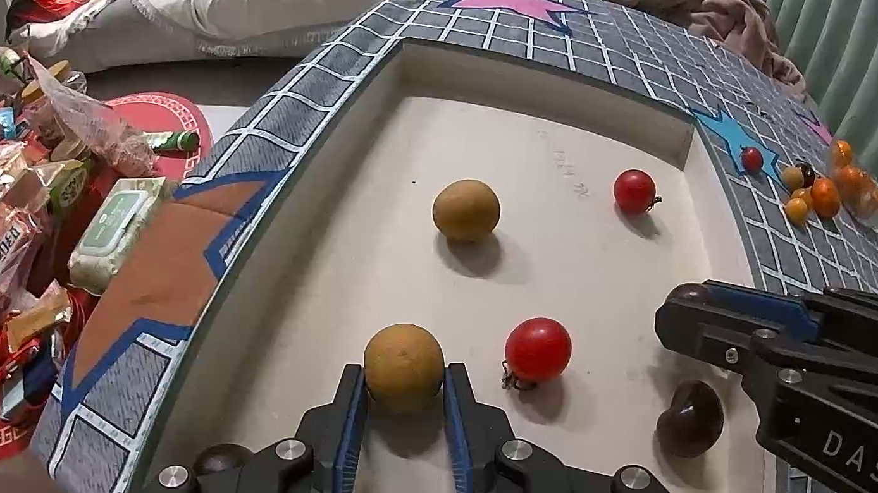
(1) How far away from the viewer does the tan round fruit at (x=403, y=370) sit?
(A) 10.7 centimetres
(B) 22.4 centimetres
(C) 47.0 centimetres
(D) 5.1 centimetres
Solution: A
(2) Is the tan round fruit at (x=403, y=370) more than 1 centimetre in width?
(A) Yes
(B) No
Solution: A
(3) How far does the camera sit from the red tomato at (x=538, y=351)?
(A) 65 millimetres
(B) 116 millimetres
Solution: B
